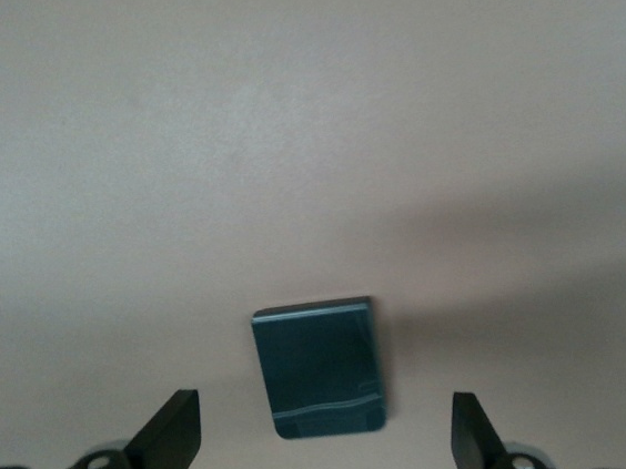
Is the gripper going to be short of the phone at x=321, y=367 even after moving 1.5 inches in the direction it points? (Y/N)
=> Y
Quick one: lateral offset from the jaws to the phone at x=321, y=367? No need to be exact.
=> Around 0.01 metres left.
